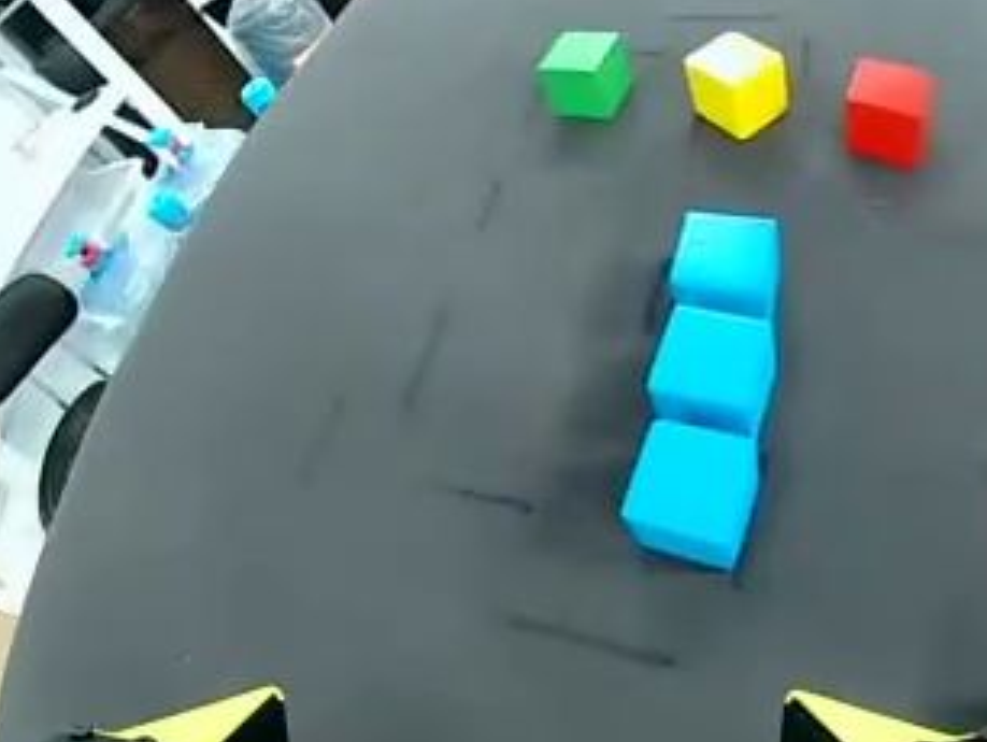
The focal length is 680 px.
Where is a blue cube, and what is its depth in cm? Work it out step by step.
Pixel: (688, 501)
Endpoints: (634, 475), (752, 509)
Size in the image = √((752 - 634)² + (509 - 475)²) = 123 px
Real size ≈ 3.3 cm
Depth = focal length · real size / size in the image = 680 · 3.3 / 123 = 18.2 cm
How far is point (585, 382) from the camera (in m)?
0.23
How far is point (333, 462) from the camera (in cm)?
25.7
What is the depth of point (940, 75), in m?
0.23
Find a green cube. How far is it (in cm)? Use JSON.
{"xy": [582, 69], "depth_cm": 25.9}
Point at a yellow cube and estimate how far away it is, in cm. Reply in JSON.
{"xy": [733, 75], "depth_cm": 22.8}
